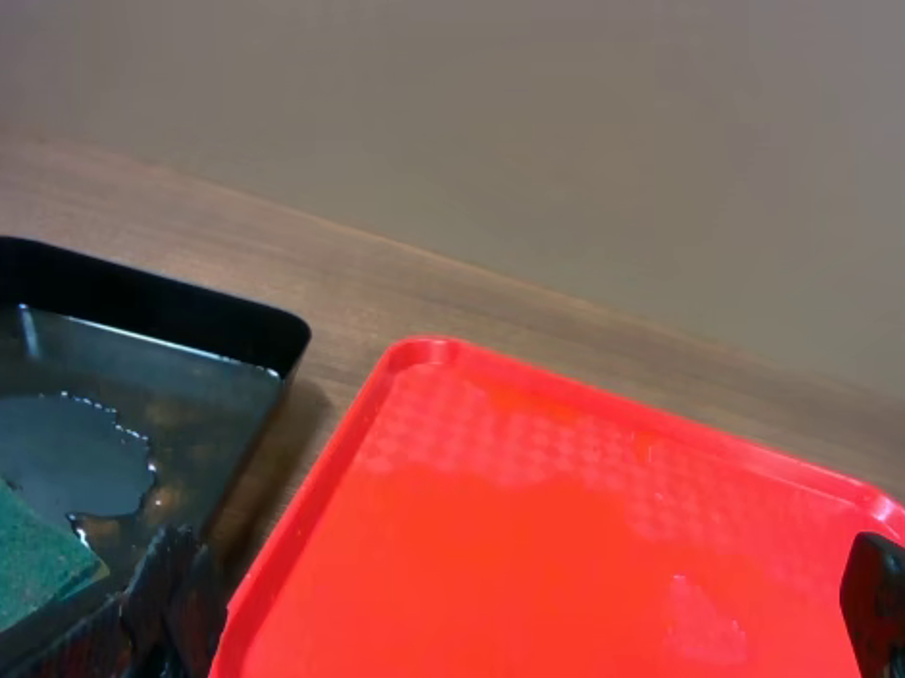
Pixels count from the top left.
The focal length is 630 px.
Query: how much further forward from the jaw tips to the black tray at [54, 326]
Result: about 24.6 centimeters
Query: how much further forward from the jaw tips to the red tray at [542, 540]
Result: about 18.8 centimeters
Query: how much further forward from the jaw tips to the dark green sponge at [2, 561]
Result: about 8.2 centimeters
Query: What lateral correction lines the TCP up with the red tray at [542, 540]?
Result: right by 0.4 centimeters
Query: side-to-side offset of the dark green sponge at [2, 561] from fingertips
Result: left by 17.5 centimeters
